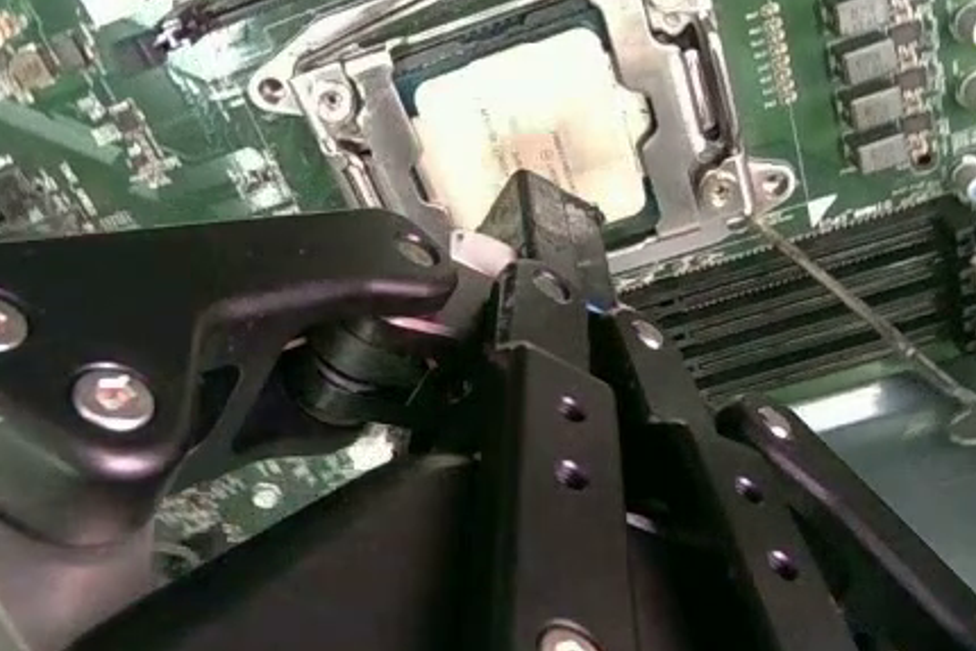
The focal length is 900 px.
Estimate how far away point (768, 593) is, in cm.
8.1
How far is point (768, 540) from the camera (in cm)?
9.0
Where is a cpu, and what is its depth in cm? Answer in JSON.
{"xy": [518, 134], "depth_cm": 18.3}
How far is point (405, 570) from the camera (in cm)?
7.5
